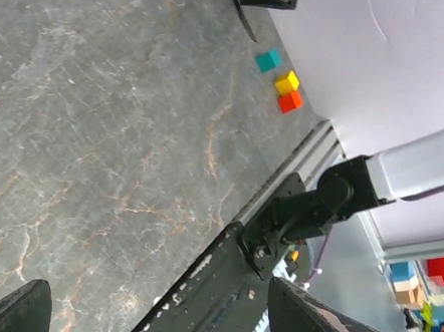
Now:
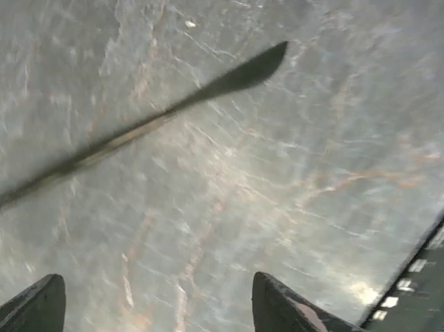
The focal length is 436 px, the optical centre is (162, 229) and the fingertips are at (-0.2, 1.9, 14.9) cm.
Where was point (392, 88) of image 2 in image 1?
[172, 170]
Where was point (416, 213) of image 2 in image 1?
[182, 249]
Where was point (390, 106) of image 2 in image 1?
[171, 179]
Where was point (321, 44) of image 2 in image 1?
[138, 128]
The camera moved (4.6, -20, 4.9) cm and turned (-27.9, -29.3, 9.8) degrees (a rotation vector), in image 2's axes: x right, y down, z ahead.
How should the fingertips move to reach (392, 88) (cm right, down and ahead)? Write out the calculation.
Match in image 1: (172, 170)
Lens distortion: small
With the camera's turn undone = (172, 170) rotated by (27.9, 29.3, -9.8) degrees = (419, -151)
Shift in y = -151 − 88 = -239 px
Pixels from centre = -151 − 229 = -380 px
Depth = (focal length × move down − pixels from centre × move ahead) ÷ shift = (436 × (-20) − (-380) × 4.9) ÷ (-239) = (-8720 − (-1862)) ÷ (-239) = -6858 ÷ (-239) = 28.7 cm
Right of the camera ≈ 15.3 cm
Down from the camera ≈ -9.4 cm
From the fingertips = (right, down, depth) − fingertips = (15.3, -9.4, 28.7) − (-0.2, 1.9, 14.9) = (15.5, -11.3, 13.8) cm
If I closed now, would that point be between the fingertips? no
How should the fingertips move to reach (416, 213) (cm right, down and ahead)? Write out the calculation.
Match in image 1: (182, 249)
Lens distortion: small
With the camera's turn undone = (182, 249) rotated by (27.9, 29.3, -9.8) degrees = (438, -30)
Shift in y = -30 − 213 = -243 px
Pixels from centre = -30 − 229 = -259 px
Depth = (focal length × move down − pixels from centre × move ahead) ÷ shift = (436 × (-20) − (-259) × 4.9) ÷ (-243) = (-8720 − (-1269.1)) ÷ (-243) = -7450.9 ÷ (-243) = 30.7 cm
Right of the camera ≈ 18.1 cm
Down from the camera ≈ -1.2 cm
From the fingertips = (right, down, depth) − fingertips = (18.1, -1.2, 30.7) − (-0.2, 1.9, 14.9) = (18.3, -3.1, 15.8) cm
If I closed now, would that point be between the fingertips? no
